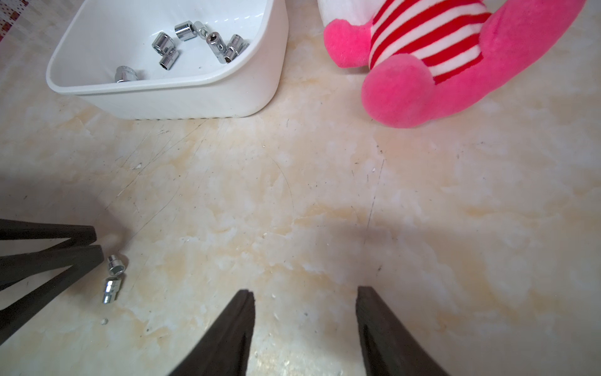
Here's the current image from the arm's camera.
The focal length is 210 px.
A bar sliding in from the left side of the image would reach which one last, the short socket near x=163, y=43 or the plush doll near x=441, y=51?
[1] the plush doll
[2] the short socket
1
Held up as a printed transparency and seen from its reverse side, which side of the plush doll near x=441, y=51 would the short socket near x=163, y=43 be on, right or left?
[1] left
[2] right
2
